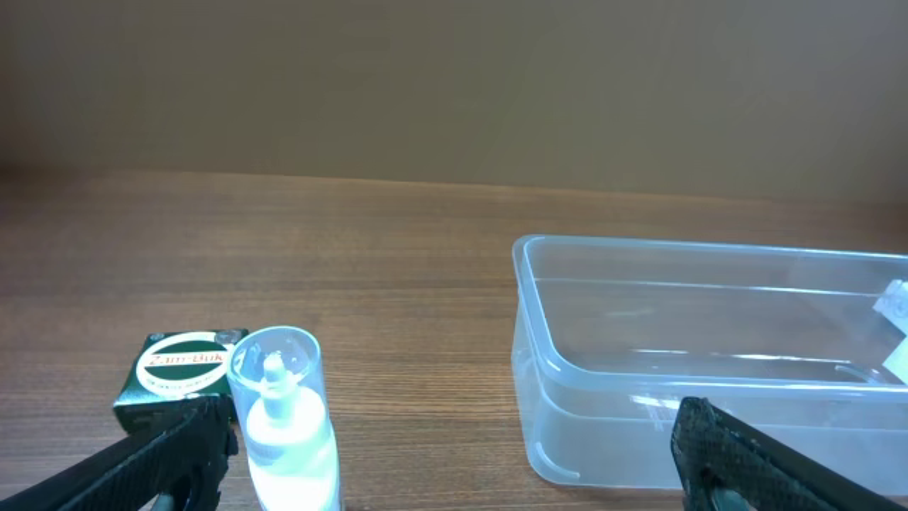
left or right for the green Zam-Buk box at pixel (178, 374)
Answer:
left
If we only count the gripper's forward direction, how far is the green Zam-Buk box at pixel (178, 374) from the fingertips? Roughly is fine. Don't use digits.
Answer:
six inches
